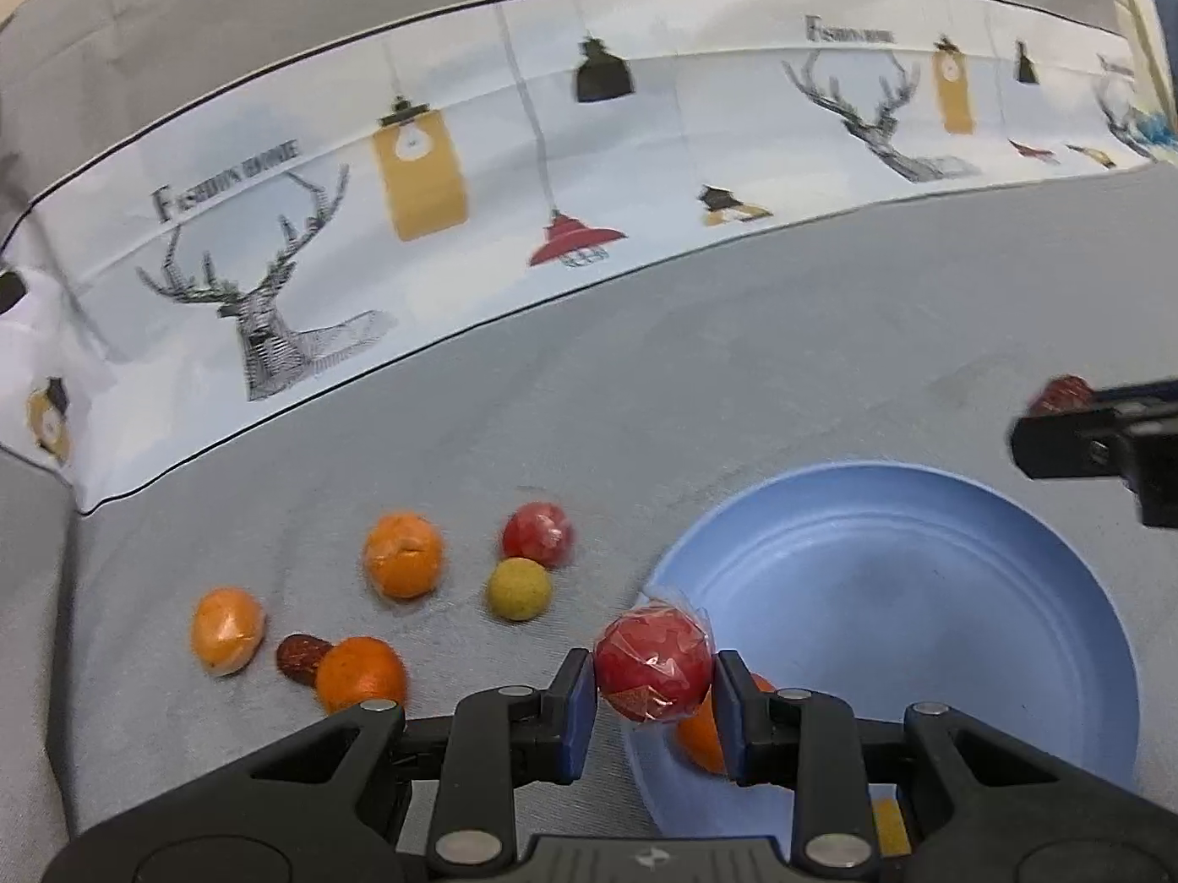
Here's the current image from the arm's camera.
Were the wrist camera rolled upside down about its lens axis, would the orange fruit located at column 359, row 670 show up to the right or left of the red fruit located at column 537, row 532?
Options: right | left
right

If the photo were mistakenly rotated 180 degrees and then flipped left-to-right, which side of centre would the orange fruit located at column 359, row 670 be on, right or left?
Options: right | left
left

